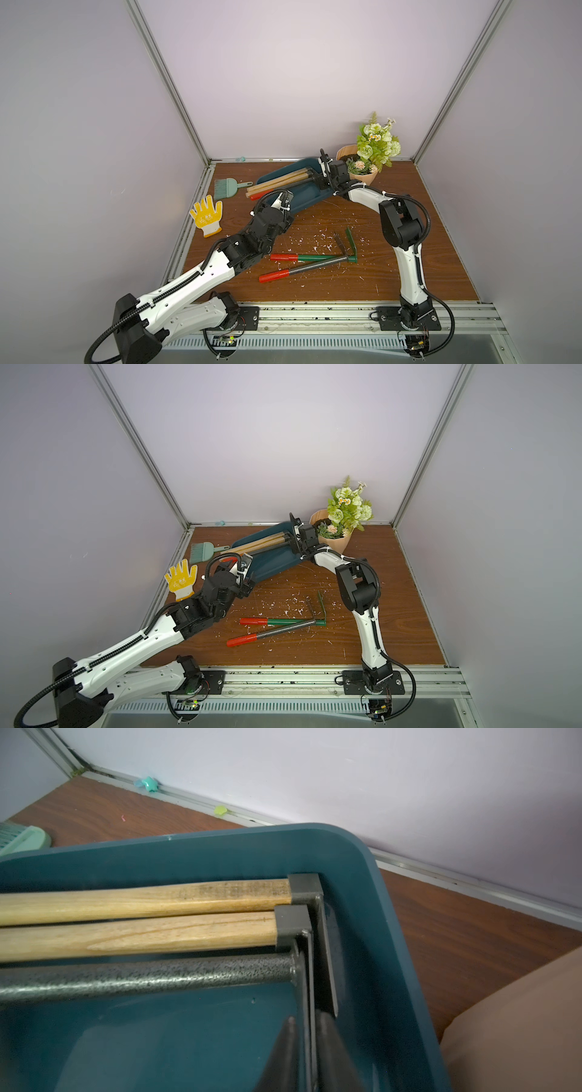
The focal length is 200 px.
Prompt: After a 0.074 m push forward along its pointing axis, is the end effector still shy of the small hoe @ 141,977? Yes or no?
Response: No.

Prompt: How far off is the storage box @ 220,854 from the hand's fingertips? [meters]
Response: 0.159 m.

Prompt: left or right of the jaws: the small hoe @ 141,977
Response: Left.

